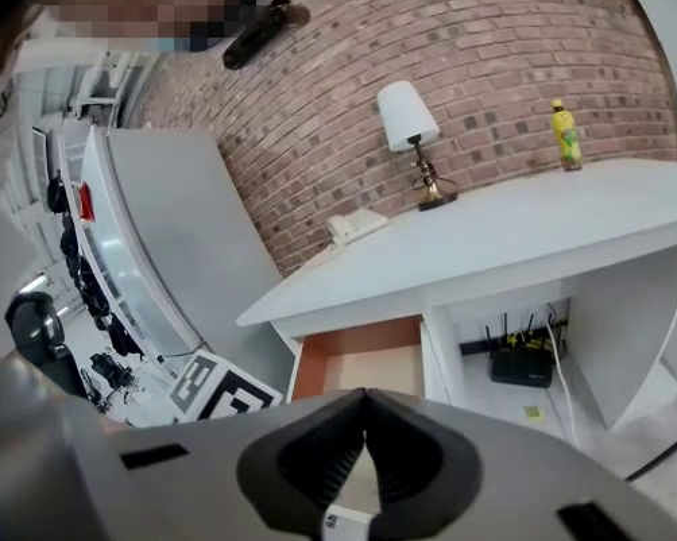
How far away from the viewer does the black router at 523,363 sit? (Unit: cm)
57.6
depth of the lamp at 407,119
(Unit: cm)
46.7
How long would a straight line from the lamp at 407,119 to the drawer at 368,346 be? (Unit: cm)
59.8
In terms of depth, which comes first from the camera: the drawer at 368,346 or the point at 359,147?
drawer at 368,346
